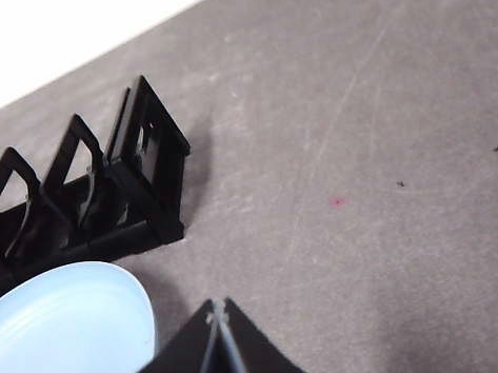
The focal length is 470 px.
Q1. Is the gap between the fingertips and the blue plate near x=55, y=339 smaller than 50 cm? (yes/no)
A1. yes

